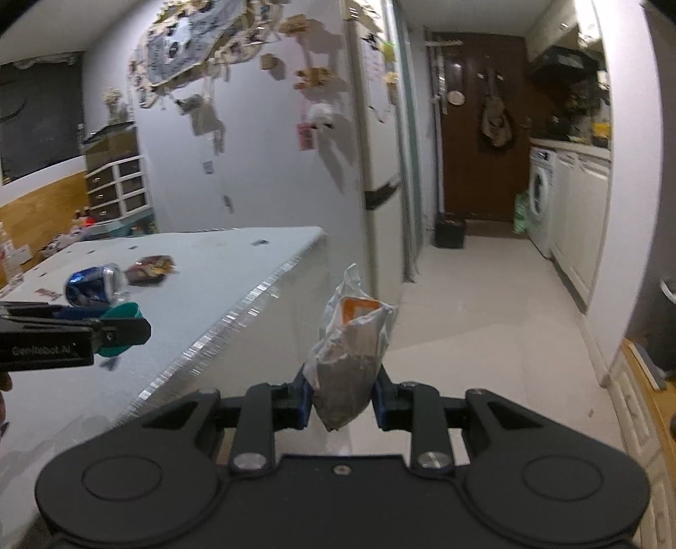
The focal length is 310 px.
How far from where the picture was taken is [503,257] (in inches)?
84.71

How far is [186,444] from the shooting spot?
0.06 metres

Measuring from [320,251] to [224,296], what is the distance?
211mm

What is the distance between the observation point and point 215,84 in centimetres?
98.2

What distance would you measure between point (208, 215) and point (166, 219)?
0.32 metres

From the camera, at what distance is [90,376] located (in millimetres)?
235

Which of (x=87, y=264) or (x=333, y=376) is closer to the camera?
(x=333, y=376)

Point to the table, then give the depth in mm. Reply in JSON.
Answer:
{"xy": [182, 338], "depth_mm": 288}

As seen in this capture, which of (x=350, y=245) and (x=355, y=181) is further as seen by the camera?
(x=350, y=245)

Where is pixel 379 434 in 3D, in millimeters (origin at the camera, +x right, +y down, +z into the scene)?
(113, 480, 992)

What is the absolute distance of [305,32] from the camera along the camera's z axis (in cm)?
79.5

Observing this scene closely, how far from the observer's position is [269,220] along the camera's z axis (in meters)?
1.21

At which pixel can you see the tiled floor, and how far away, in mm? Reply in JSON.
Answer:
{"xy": [486, 321], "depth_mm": 1489}

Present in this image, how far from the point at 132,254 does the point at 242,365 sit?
0.51m

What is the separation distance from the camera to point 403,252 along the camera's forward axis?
176.5 centimetres

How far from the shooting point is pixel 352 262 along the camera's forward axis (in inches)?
46.86

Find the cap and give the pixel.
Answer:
[126, 310]

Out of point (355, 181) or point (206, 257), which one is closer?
point (206, 257)

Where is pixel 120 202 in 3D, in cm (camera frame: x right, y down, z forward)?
(-108.7, -44.1, 118.6)

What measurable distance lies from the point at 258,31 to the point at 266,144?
471 mm
